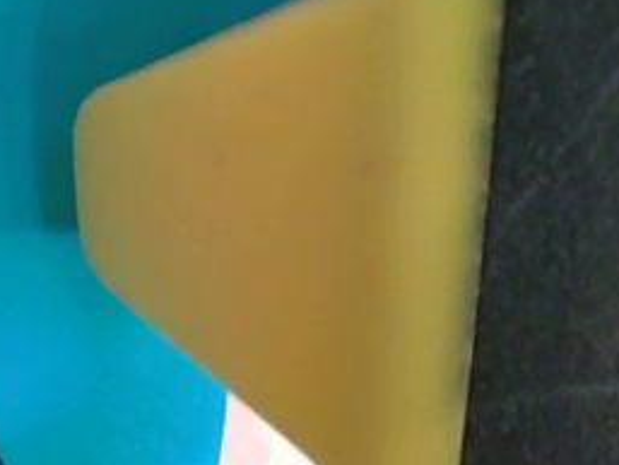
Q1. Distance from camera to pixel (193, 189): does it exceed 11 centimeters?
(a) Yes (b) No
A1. b

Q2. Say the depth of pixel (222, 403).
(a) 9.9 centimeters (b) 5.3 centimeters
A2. a

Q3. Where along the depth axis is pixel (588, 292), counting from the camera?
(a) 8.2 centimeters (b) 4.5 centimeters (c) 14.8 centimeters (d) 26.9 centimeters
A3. b

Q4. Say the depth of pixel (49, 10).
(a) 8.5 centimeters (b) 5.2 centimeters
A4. a

